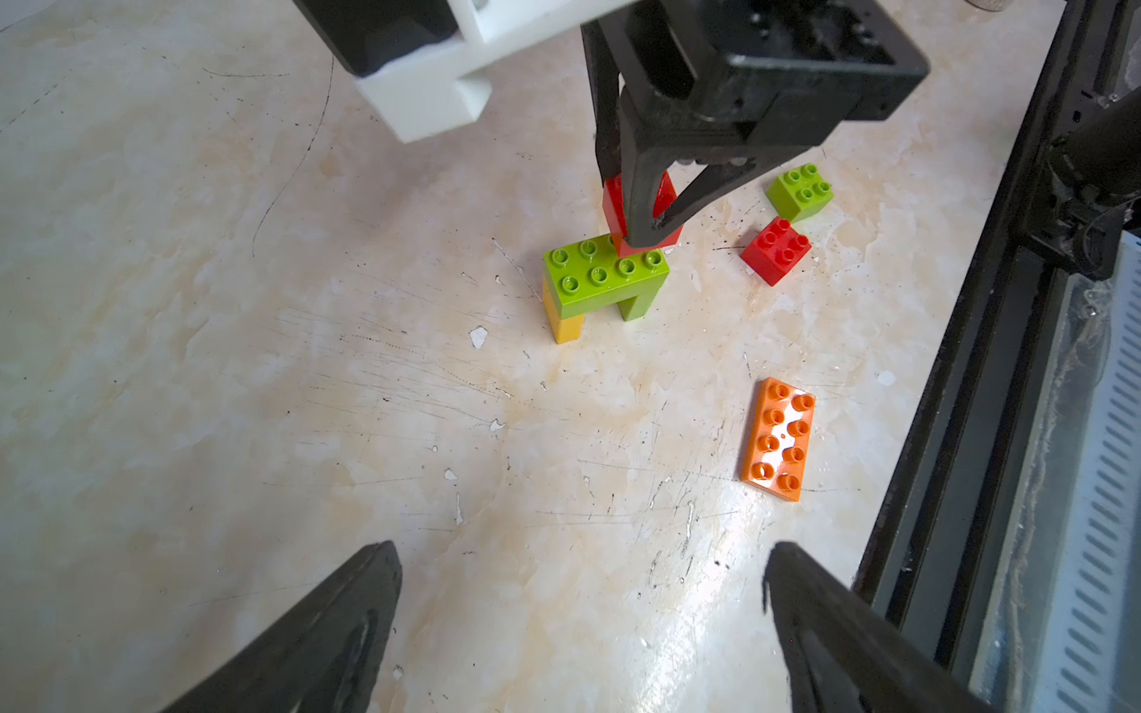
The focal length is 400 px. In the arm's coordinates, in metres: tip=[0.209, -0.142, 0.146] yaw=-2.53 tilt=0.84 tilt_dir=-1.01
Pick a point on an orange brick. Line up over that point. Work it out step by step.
Orange brick: at (779, 446)
Where the gripper would land: (562, 532)
Gap right in the picture ≈ 0.128 m
Gap up in the picture ≈ 0.042 m
Picture right, in the arm's axes = (cos(yaw), sin(yaw)) = (cos(-2.53), sin(-2.53)) = (-0.819, -0.574)
Picture up, in the arm's axes = (-sin(yaw), cos(yaw)) = (0.574, -0.819)
Move = gap right × picture right + gap up × picture up = 0.128 × (-0.819, -0.574) + 0.042 × (0.574, -0.819) = (-0.081, -0.108) m
Target = tip + move = (0.209, -0.142) + (-0.081, -0.108) = (0.128, -0.250) m
Distance to move = √((-0.081)² + (-0.108)²) = 0.135 m
Lined up to begin with (within 0.02 m)? 0.135 ≥ 0.02, so no
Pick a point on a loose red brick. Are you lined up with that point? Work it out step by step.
Loose red brick: at (777, 249)
Where the gripper would land: (562, 532)
Gap right in the picture ≈ 0.147 m
Gap up in the picture ≈ 0.167 m
Picture right, in the arm's axes = (cos(yaw), sin(yaw)) = (cos(-2.53), sin(-2.53)) = (-0.819, -0.574)
Picture up, in the arm's axes = (-sin(yaw), cos(yaw)) = (0.574, -0.819)
Move = gap right × picture right + gap up × picture up = 0.147 × (-0.819, -0.574) + 0.167 × (0.574, -0.819) = (-0.025, -0.221) m
Target = tip + move = (0.209, -0.142) + (-0.025, -0.221) = (0.184, -0.363) m
Distance to move = √((-0.025)² + (-0.221)²) = 0.222 m
Lined up (within 0.02 m)? 0.222 ≥ 0.02, so no
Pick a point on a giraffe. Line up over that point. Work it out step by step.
Giraffe: at (601, 280)
Where the gripper would land: (562, 532)
Gap right in the picture ≈ 0.019 m
Gap up in the picture ≈ 0.116 m
Picture right, in the arm's axes = (cos(yaw), sin(yaw)) = (cos(-2.53), sin(-2.53)) = (-0.819, -0.574)
Picture up, in the arm's axes = (-sin(yaw), cos(yaw)) = (0.574, -0.819)
Move = gap right × picture right + gap up × picture up = 0.019 × (-0.819, -0.574) + 0.116 × (0.574, -0.819) = (0.051, -0.106) m
Target = tip + move = (0.209, -0.142) + (0.051, -0.106) = (0.260, -0.248) m
Distance to move = √(0.051² + (-0.106)²) = 0.118 m
Lined up to begin with (within 0.02 m)? 0.118 ≥ 0.02, so no
